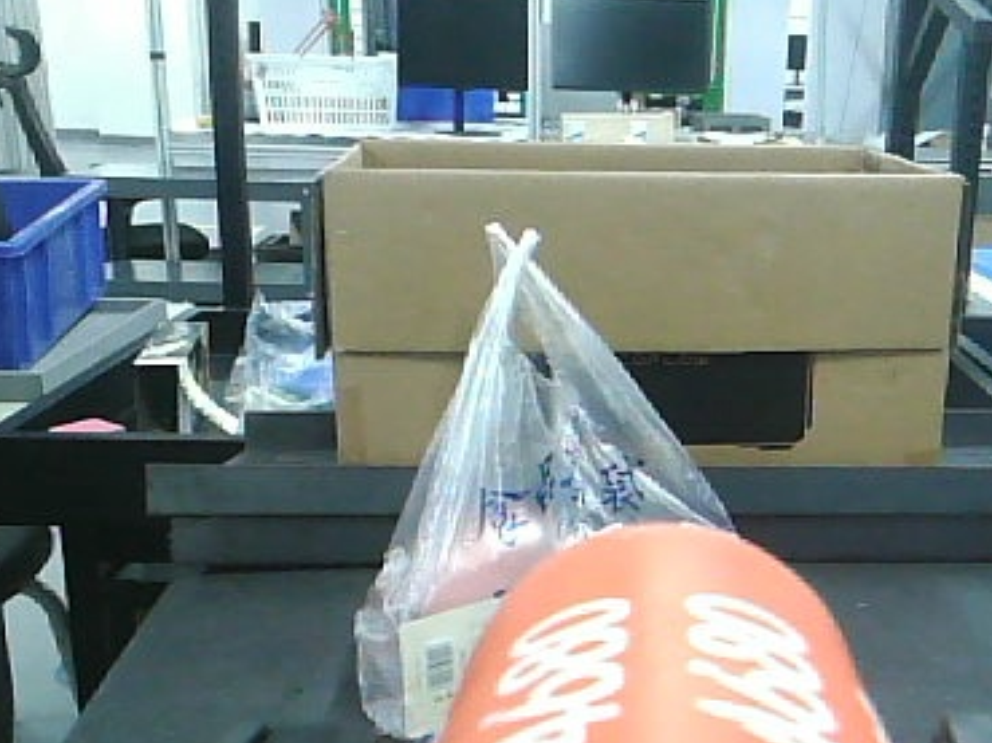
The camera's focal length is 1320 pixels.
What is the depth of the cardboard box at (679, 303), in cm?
93.8
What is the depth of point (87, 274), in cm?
167.3
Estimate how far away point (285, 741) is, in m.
0.10
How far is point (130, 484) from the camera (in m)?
1.26
